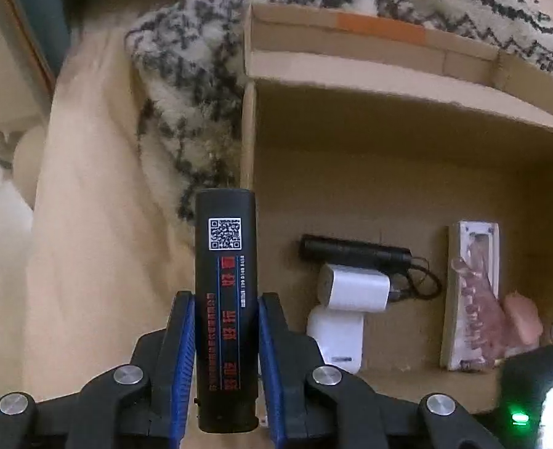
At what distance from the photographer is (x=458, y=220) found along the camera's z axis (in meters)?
0.306

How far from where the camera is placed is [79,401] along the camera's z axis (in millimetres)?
65

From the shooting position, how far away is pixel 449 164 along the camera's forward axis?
12.26 inches

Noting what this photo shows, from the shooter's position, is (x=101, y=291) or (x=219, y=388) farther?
(x=101, y=291)

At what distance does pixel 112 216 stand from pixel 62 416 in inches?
10.50

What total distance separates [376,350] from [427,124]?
171 mm

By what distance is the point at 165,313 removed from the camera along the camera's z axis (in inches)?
10.82

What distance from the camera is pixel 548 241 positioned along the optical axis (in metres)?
0.285

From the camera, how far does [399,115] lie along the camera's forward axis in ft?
0.744

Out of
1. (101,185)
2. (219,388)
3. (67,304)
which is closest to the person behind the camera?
(219,388)

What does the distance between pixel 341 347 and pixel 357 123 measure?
15.6 cm

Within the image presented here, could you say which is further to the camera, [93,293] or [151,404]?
[93,293]

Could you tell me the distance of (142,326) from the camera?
10.59 inches

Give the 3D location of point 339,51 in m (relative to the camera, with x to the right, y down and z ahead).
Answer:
(0.067, -0.171, 0.350)

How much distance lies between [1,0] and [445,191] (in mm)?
496

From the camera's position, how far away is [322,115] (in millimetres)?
234

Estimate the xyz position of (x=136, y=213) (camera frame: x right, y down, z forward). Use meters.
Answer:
(-0.120, -0.009, 0.311)
